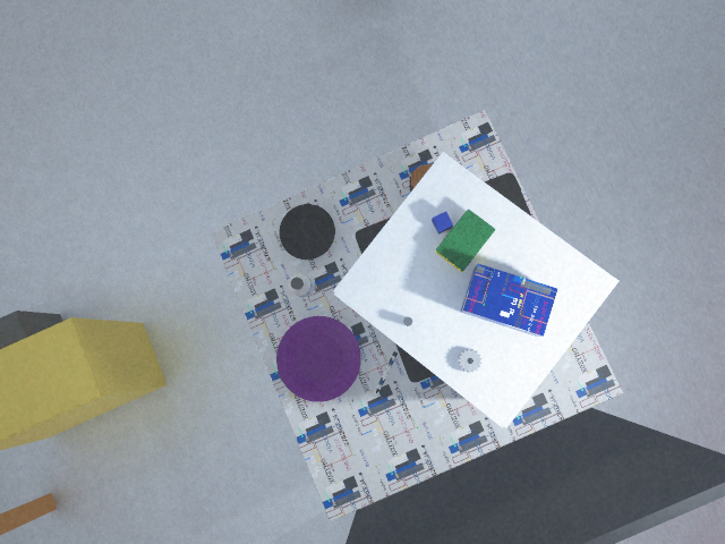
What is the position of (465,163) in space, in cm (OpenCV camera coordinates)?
(27.0, -28.5, 167.8)

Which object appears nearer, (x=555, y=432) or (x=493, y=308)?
(x=493, y=308)

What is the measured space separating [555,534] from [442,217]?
0.610 m

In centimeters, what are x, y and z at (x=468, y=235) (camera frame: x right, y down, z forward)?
(17.6, -6.1, 106.0)

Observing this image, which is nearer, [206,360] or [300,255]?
[300,255]

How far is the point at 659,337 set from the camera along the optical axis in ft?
7.670

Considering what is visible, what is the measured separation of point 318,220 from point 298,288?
8.71 inches

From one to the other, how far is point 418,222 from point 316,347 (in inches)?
25.83

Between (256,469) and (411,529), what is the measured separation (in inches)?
38.61

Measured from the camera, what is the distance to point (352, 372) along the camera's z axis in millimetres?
1623

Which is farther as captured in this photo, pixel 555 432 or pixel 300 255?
pixel 555 432

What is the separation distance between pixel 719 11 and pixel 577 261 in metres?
1.984

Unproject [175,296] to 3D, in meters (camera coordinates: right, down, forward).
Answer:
(-0.734, 0.095, 2.491)

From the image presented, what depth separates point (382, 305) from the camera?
3.557 ft

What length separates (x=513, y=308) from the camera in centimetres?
100.5

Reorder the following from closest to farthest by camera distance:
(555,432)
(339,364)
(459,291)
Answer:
(459,291) < (339,364) < (555,432)

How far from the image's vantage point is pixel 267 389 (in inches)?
95.39

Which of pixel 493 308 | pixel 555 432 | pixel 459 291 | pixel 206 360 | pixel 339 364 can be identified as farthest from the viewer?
pixel 206 360

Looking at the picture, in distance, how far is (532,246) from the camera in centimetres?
107.6

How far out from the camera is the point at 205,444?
95.15 inches

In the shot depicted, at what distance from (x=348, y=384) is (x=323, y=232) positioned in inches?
15.77

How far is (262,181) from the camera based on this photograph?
2516 mm

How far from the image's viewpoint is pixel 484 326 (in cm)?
106.7
